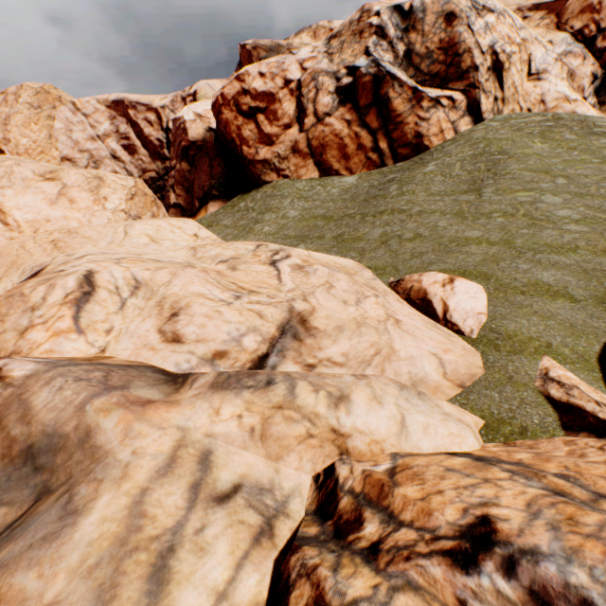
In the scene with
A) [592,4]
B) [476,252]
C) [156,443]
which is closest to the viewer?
[156,443]

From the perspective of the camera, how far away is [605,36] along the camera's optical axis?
35156mm

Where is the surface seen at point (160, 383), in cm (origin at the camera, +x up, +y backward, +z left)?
(-167, -625, 294)

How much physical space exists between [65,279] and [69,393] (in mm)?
4466

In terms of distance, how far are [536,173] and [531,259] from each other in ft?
34.6

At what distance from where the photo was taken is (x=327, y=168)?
30.1m

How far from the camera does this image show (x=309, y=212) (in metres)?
25.0

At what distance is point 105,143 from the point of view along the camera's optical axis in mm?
50000

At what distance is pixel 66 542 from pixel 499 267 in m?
13.5

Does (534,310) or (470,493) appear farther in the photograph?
(534,310)

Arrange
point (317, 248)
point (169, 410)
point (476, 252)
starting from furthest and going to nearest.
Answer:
point (317, 248)
point (476, 252)
point (169, 410)

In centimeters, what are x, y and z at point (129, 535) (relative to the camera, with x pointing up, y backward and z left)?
(-267, -348, 199)

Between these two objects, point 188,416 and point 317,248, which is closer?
point 188,416

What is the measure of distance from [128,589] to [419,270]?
12.7 meters

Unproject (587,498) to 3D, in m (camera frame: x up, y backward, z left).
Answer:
(-2.15, -3.33, -3.12)

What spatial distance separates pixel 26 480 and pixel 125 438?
129 centimetres

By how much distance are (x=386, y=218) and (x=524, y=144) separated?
524 inches

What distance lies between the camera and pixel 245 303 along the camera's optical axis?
8656mm

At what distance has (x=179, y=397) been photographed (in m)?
6.06

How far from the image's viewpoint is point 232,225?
2661cm

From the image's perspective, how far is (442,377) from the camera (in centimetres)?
762

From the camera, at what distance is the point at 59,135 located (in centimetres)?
4991

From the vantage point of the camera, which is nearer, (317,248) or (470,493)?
(470,493)
